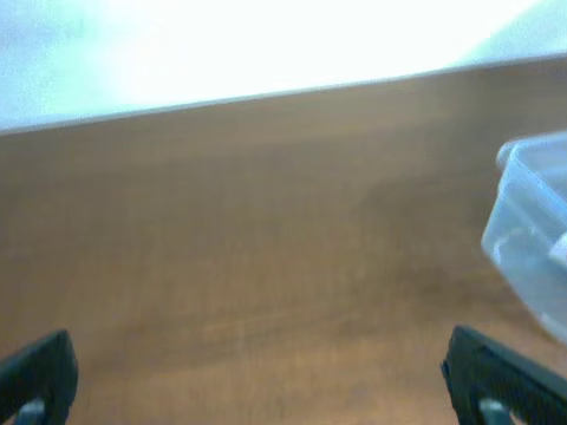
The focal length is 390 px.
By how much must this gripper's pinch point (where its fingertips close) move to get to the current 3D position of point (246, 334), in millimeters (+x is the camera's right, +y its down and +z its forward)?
(-24, 63, 207)

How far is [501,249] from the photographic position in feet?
1.08

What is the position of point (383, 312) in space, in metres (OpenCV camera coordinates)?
(0.079, 0.080, 0.311)

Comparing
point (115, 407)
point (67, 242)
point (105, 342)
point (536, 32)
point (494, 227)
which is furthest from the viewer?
point (536, 32)

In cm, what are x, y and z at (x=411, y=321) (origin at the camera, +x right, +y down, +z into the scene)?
(10.0, 8.5, 30.4)

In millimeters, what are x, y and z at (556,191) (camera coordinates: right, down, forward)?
(236, -18, 340)

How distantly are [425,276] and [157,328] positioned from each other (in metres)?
0.23

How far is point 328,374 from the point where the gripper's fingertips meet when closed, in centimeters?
20.2

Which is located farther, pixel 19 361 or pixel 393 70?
pixel 393 70

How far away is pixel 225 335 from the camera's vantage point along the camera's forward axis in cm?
30.2

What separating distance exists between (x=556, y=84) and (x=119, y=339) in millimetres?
659

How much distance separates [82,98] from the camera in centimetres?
56.7

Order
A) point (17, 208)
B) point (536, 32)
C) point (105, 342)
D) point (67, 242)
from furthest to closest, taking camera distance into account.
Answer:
point (536, 32) → point (17, 208) → point (67, 242) → point (105, 342)

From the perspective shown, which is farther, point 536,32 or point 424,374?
point 536,32

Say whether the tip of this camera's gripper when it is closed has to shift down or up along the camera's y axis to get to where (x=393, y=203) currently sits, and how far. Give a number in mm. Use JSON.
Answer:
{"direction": "up", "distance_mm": 43}

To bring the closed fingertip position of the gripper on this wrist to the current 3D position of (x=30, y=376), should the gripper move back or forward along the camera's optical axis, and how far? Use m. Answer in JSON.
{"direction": "back", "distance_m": 0.021}

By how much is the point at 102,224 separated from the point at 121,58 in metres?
0.27

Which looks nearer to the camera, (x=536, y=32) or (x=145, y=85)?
(x=145, y=85)

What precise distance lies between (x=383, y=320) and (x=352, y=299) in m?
0.03

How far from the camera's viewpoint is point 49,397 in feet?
0.27

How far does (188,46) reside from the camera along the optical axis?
0.55 m

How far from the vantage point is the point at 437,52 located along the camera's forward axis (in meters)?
0.61

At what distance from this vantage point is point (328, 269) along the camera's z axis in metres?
0.34

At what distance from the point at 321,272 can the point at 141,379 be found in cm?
17.0

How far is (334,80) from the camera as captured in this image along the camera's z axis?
0.62 metres

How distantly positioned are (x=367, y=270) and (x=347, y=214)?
7.5 centimetres

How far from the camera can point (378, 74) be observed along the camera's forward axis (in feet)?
2.04
